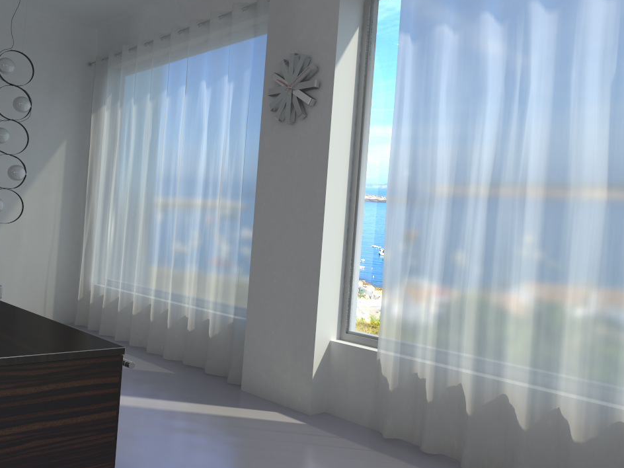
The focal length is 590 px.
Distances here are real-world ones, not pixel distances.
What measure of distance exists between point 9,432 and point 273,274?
2.92m

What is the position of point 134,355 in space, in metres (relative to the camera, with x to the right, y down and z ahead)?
(-1.65, 1.13, 5.45)

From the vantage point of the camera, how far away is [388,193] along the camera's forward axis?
3.73 m

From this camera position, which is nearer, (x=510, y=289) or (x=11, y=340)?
(x=11, y=340)

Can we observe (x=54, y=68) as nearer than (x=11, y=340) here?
No

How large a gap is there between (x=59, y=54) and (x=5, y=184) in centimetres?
161

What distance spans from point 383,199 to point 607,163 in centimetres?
153

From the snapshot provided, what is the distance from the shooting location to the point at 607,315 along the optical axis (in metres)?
2.75

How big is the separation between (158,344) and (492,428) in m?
3.40

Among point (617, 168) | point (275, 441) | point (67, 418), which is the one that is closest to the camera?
point (67, 418)

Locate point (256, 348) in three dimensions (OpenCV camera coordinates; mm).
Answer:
(-414, 861, 4401)

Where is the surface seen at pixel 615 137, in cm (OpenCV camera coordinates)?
(142, -45, 275)

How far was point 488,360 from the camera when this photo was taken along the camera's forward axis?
10.4 feet

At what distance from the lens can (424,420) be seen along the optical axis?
3408 millimetres

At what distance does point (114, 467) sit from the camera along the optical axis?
1632 mm

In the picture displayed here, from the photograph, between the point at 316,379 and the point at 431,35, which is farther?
the point at 316,379

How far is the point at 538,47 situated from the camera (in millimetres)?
3071

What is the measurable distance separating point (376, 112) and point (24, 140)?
4345mm

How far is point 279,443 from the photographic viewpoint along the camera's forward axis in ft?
11.1

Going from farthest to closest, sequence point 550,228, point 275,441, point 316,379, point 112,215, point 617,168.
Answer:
point 112,215 > point 316,379 > point 275,441 > point 550,228 > point 617,168

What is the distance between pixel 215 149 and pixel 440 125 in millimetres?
2251

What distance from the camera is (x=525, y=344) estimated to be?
299 cm

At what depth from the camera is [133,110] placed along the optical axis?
238 inches
